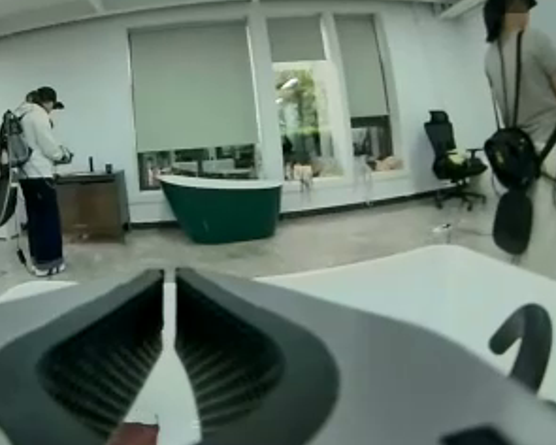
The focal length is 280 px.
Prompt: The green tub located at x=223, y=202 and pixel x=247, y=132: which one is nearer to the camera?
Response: the green tub located at x=223, y=202

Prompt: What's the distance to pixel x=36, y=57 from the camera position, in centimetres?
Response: roughly 218.5 centimetres

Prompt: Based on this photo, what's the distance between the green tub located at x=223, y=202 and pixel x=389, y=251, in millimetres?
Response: roughly 1473 millimetres

